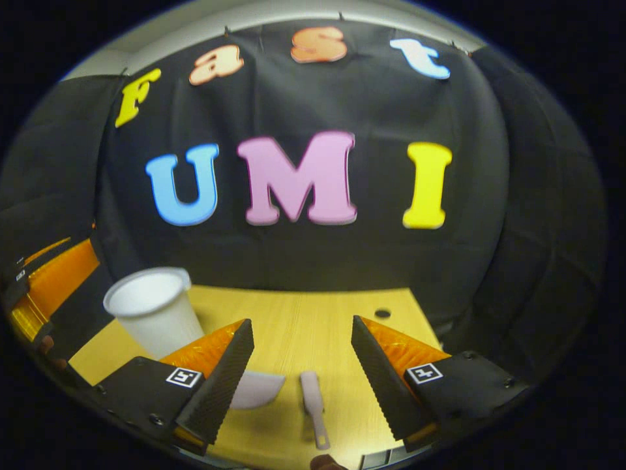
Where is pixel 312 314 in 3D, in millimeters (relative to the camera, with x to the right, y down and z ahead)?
(2, 200, 433)

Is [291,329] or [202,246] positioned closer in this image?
[291,329]

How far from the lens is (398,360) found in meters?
0.08

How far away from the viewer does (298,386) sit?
0.750 feet

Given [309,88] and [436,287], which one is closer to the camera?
[309,88]

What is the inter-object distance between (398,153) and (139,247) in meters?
0.84

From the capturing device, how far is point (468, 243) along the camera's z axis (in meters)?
0.46

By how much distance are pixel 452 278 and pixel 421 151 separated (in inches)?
16.01

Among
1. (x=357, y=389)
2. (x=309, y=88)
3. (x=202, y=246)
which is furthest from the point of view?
(x=202, y=246)

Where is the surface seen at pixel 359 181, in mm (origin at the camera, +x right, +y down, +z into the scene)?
(102, -132, 429)

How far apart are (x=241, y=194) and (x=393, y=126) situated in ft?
1.28

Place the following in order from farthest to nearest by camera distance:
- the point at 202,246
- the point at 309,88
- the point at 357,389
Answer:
1. the point at 202,246
2. the point at 309,88
3. the point at 357,389

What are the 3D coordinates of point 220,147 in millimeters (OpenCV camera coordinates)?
(-207, -230, 402)

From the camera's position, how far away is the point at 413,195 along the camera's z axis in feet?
1.41

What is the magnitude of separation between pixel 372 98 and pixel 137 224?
796mm

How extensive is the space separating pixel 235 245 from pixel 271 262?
107 millimetres

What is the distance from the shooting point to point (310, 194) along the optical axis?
44.2 centimetres

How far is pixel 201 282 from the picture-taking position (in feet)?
1.86

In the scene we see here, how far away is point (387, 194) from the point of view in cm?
43.4

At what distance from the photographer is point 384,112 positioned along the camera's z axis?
1.207ft

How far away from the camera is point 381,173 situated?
0.42 metres

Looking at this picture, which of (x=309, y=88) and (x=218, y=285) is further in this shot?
(x=218, y=285)

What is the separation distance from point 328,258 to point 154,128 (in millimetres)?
646
